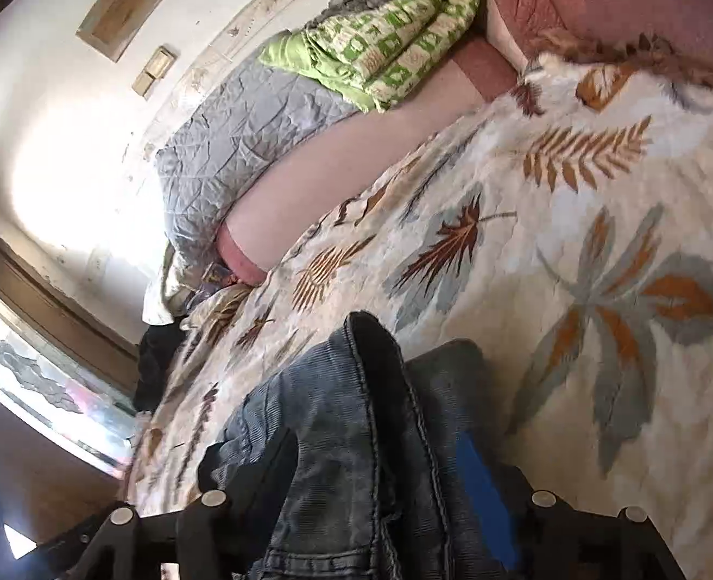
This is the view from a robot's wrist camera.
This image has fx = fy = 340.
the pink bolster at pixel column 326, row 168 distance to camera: 0.652 m
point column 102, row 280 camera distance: 1.179 m
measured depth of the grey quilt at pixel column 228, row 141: 0.647 m
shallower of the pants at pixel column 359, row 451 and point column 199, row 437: the pants at pixel column 359, row 451
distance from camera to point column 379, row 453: 0.145 m
